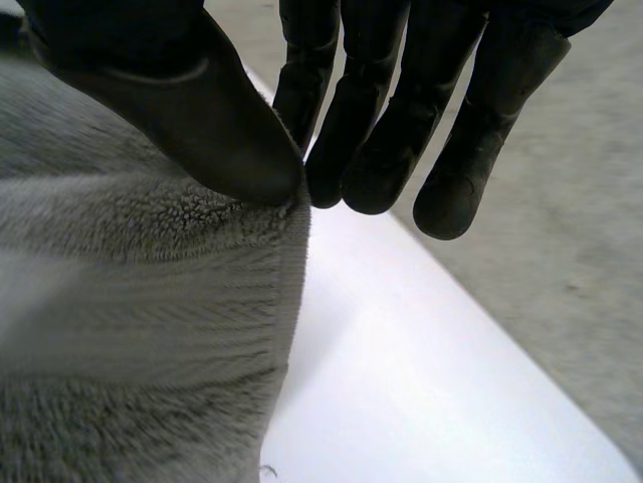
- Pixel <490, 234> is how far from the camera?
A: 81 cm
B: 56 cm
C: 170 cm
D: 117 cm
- B
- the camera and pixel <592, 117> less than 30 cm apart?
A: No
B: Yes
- A
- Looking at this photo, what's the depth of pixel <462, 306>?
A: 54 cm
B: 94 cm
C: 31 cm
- A
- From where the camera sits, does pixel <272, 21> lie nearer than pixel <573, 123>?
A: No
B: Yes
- A
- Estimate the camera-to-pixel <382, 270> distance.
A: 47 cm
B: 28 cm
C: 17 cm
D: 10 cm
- A
